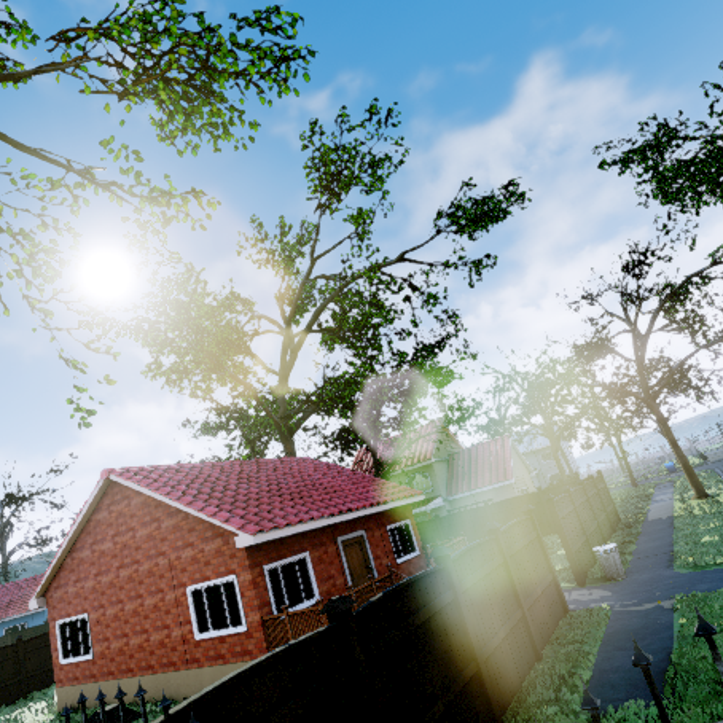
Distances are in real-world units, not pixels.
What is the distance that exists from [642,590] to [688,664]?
5.25 meters

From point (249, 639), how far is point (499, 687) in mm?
7098

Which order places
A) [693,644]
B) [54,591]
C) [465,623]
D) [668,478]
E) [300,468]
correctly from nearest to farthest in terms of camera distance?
[465,623] < [693,644] < [54,591] < [300,468] < [668,478]

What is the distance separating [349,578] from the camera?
629 inches

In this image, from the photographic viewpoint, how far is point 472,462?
132 feet

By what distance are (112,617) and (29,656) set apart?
1080 cm

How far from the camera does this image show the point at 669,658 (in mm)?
8167

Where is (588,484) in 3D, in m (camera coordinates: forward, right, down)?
(21.69, 9.44, 5.25)

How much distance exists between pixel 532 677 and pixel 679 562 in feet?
26.5

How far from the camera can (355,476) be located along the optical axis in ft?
71.0

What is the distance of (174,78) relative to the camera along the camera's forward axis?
14427 millimetres

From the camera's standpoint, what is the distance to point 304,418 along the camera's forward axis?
3240cm

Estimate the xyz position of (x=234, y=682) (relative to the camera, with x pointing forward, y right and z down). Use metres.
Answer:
(4.03, -1.05, 2.65)

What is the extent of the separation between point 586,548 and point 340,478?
923 cm

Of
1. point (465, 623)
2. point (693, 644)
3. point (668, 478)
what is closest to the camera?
point (465, 623)

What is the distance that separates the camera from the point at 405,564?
19.2 metres

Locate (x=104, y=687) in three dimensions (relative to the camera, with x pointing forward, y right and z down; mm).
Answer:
(15130, -8102, 10251)

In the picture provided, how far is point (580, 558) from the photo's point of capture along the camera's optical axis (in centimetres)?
1557

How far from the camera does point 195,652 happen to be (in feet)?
43.9

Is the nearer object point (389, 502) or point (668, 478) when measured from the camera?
point (389, 502)

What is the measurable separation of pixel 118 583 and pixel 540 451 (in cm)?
6390

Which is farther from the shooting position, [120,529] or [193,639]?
[120,529]

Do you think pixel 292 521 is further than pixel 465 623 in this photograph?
Yes
